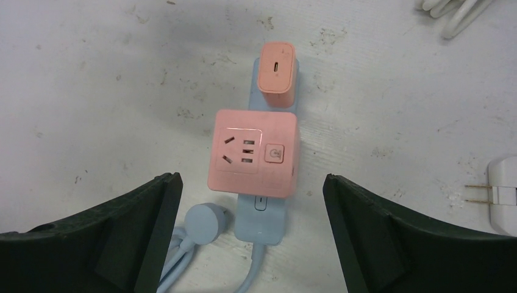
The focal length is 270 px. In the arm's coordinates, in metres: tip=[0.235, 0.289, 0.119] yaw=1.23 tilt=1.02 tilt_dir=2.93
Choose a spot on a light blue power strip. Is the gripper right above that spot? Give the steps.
Light blue power strip: at (269, 224)
Where the gripper would land: (260, 179)
Error right in the image ≈ -0.004 m
Error up in the image ≈ -0.039 m
Image right, in the arm's axes = (cos(yaw), sin(yaw)) = (cos(1.23), sin(1.23)) = (0.334, 0.942)
Image up, in the arm's axes = (-sin(yaw), cos(yaw)) = (-0.942, 0.334)
Move = error right × image right + error up × image up = -0.004 × (0.334, 0.942) + (-0.039) × (-0.942, 0.334) = (0.035, -0.017) m
Goal = tip + move = (0.235, 0.289) + (0.035, -0.017) = (0.270, 0.272) m
Distance to move = √(0.035² + (-0.017)²) = 0.039 m
Lined up (within 0.02 m)? 0.039 ≥ 0.02, so no
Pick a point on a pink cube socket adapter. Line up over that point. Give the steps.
Pink cube socket adapter: at (253, 160)
Where the gripper would land: (260, 179)
Error right in the image ≈ -0.006 m
Error up in the image ≈ 0.013 m
Image right, in the arm's axes = (cos(yaw), sin(yaw)) = (cos(1.23), sin(1.23)) = (0.334, 0.942)
Image up, in the arm's axes = (-sin(yaw), cos(yaw)) = (-0.942, 0.334)
Move = error right × image right + error up × image up = -0.006 × (0.334, 0.942) + 0.013 × (-0.942, 0.334) = (-0.014, -0.001) m
Goal = tip + move = (0.235, 0.289) + (-0.014, -0.001) = (0.221, 0.288) m
Distance to move = √((-0.014)² + (-0.001)²) = 0.014 m
Lined up already (within 0.02 m)? 0.014 < 0.02, so yes
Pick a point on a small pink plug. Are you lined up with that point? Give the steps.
Small pink plug: at (277, 74)
Where the gripper would land: (260, 179)
Error right in the image ≈ 0.010 m
Error up in the image ≈ 0.080 m
Image right, in the arm's axes = (cos(yaw), sin(yaw)) = (cos(1.23), sin(1.23)) = (0.334, 0.942)
Image up, in the arm's axes = (-sin(yaw), cos(yaw)) = (-0.942, 0.334)
Move = error right × image right + error up × image up = 0.010 × (0.334, 0.942) + 0.080 × (-0.942, 0.334) = (-0.072, 0.036) m
Goal = tip + move = (0.235, 0.289) + (-0.072, 0.036) = (0.163, 0.325) m
Distance to move = √((-0.072)² + 0.036²) = 0.080 m
Lined up (within 0.02 m)? 0.080 ≥ 0.02, so no
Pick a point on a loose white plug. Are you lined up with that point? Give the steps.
Loose white plug: at (503, 192)
Where the gripper would land: (260, 179)
Error right in the image ≈ 0.186 m
Error up in the image ≈ -0.010 m
Image right, in the arm's axes = (cos(yaw), sin(yaw)) = (cos(1.23), sin(1.23)) = (0.334, 0.942)
Image up, in the arm's axes = (-sin(yaw), cos(yaw)) = (-0.942, 0.334)
Move = error right × image right + error up × image up = 0.186 × (0.334, 0.942) + (-0.010) × (-0.942, 0.334) = (0.072, 0.172) m
Goal = tip + move = (0.235, 0.289) + (0.072, 0.172) = (0.307, 0.461) m
Distance to move = √(0.072² + 0.172²) = 0.186 m
Lined up (within 0.02 m)? 0.186 ≥ 0.02, so no
